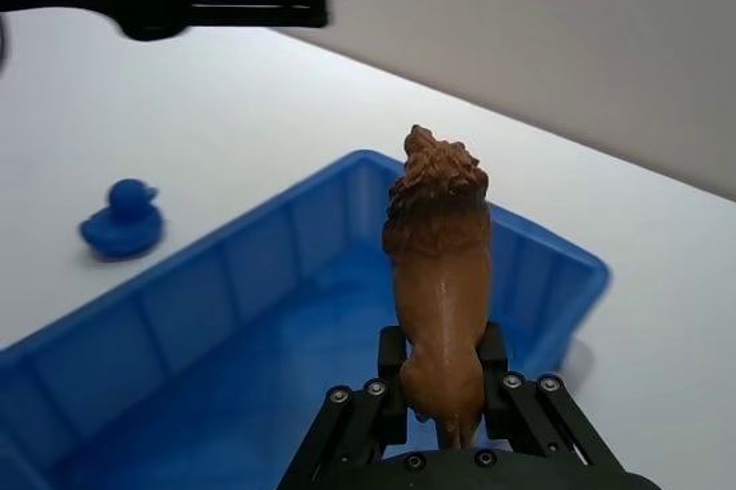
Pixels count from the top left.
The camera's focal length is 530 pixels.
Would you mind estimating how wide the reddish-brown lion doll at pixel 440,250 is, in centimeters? approx. 2.9 centimeters
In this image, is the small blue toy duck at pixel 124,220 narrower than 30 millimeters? no
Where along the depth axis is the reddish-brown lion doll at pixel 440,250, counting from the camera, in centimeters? approx. 16.0 centimeters
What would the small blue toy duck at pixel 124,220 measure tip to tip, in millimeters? approx. 58 millimeters
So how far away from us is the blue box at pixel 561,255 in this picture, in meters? approx. 0.285 meters
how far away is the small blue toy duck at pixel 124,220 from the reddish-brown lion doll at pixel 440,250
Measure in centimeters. approx. 28.6 centimeters
